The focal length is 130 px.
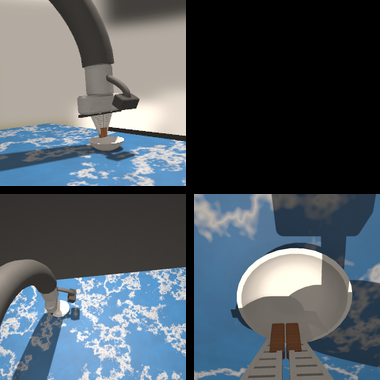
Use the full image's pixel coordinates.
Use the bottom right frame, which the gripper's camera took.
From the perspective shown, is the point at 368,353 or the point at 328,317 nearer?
the point at 328,317

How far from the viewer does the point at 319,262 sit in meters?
0.079

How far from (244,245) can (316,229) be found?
50mm

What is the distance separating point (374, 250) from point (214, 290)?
12.6cm

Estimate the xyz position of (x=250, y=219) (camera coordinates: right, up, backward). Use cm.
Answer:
(-2.3, 4.3, -8.0)

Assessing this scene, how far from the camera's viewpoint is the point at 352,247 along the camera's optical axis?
0.087 meters

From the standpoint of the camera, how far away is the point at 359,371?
0.160 metres

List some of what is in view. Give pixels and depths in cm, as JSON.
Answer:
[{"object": "bowl", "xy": [295, 293], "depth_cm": 10.1}]

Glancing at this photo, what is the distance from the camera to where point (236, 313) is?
0.384ft

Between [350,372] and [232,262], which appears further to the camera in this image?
[350,372]

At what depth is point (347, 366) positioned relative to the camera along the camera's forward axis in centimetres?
15.5

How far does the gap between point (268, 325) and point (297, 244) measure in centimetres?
6.8

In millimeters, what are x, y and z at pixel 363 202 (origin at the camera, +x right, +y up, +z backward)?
(46, 50, -75)

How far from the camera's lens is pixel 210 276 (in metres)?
0.099

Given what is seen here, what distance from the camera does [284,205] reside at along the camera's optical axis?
0.077 m

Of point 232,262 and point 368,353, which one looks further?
point 368,353

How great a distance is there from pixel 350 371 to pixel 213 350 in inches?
6.60

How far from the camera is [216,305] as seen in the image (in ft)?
0.370
